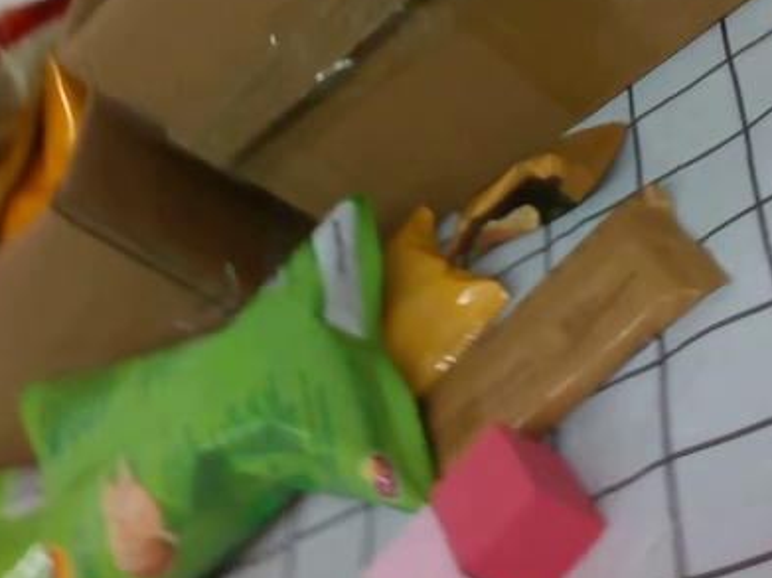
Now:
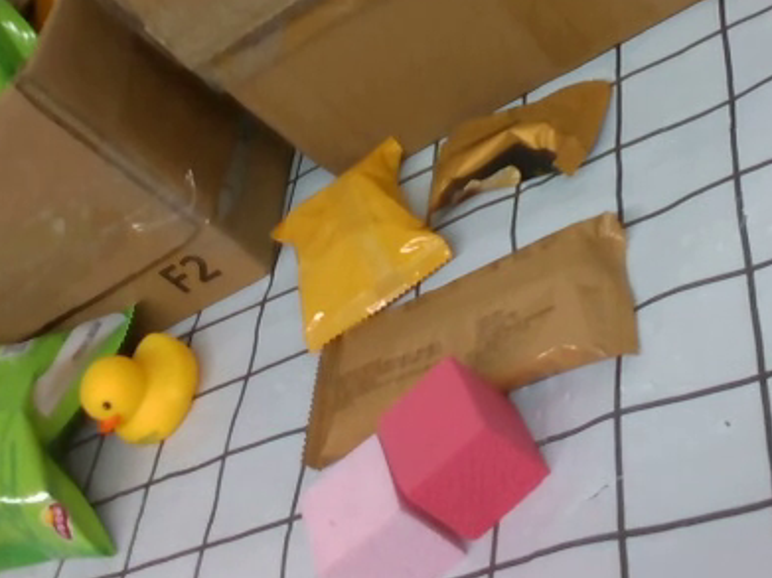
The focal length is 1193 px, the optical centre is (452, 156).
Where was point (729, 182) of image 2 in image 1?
[752, 212]
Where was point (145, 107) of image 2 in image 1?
[178, 210]
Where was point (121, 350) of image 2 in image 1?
hidden
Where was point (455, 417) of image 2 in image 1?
[508, 483]
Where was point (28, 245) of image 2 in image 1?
[85, 358]
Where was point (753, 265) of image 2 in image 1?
out of view
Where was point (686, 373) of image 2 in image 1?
[732, 411]
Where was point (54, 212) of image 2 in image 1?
[104, 323]
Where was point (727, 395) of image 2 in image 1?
out of view
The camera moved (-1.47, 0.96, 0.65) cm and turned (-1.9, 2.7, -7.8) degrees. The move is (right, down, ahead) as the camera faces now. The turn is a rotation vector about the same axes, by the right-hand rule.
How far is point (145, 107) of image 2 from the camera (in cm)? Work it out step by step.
In image 1: (178, 210)
Lens distortion: small
With the camera's turn undone = (178, 210) rotated by (1.9, -2.7, 7.8) degrees = (116, 129)
Parallax in x = 116 - 145 = -29 px
Pixels from centre = 116 - 452 = -336 px
Depth = (focal length · move right - pixels from centre · move ahead) / parallax = (1193 · (-1.47) - (-336) · 0.65) / (-29) = (-1753.71 - (-218.4)) / (-29) = -1535.31 / (-29) = 52.9 cm
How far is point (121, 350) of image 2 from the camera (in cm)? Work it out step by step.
In image 1: hidden, so can't triangulate
Estimated depth ≈ 57.6 cm
